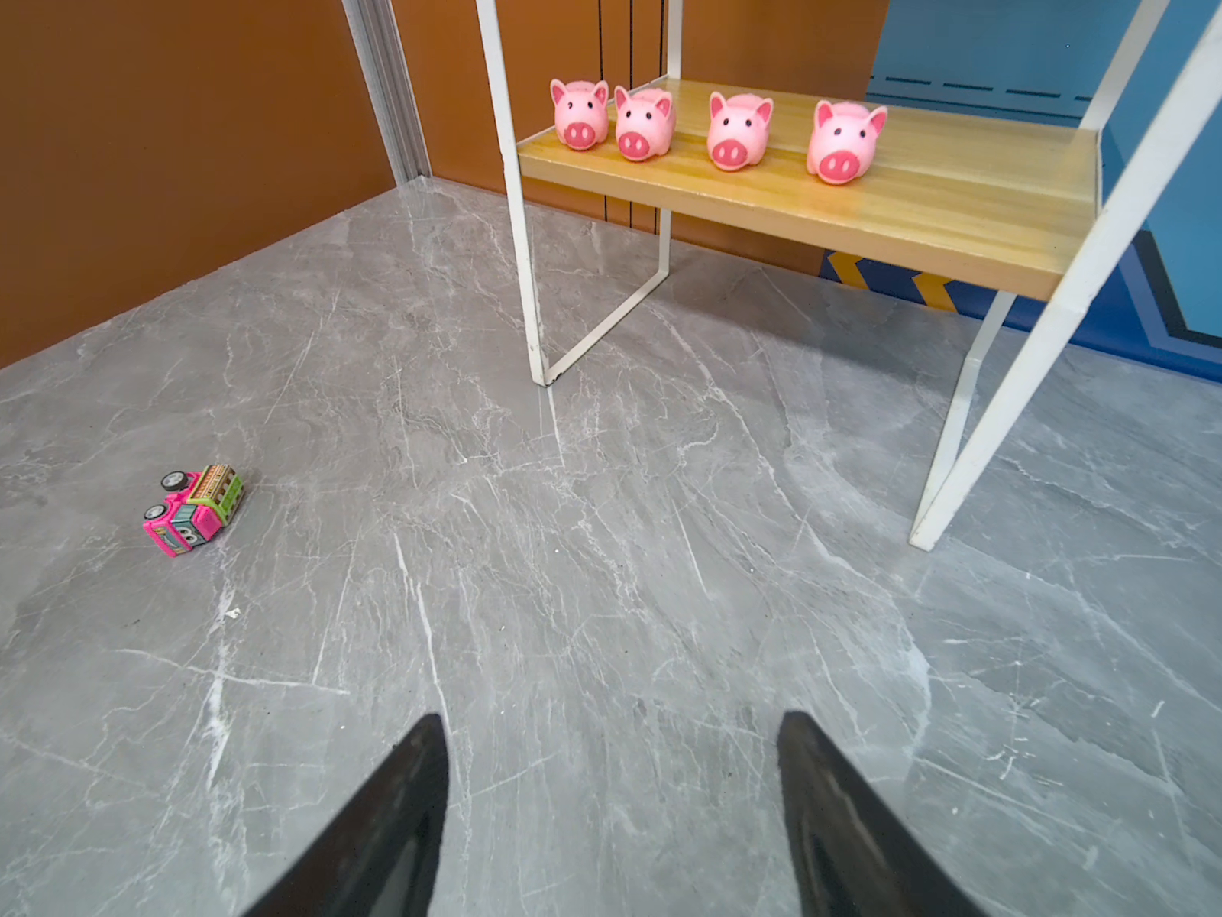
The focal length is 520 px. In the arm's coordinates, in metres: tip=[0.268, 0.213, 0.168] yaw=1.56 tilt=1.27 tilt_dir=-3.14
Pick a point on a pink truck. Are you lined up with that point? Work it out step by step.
Pink truck: pixel (195, 513)
Spot straight below the gripper: (622, 883)
Gap right in the picture ≈ -0.252 m
Gap up in the picture ≈ 0.163 m
Picture right, in the arm's axes = (cos(yaw), sin(yaw)) = (cos(1.56), sin(1.56)) = (0.011, 1.000)
Picture up, in the arm's axes = (-sin(yaw), cos(yaw)) = (-1.000, 0.011)
Move = gap right * picture right + gap up * picture up = -0.252 * (0.011, 1.000) + 0.163 * (-1.000, 0.011) = (-0.166, -0.250) m
New position = tip + move = (0.268, 0.213) + (-0.166, -0.250) = (0.102, -0.037) m
Length of the move = sqrt((-0.166)^2 + (-0.250)^2) = 0.300 m
Lined up (within 0.02 m)? 0.300 >= 0.02, so no
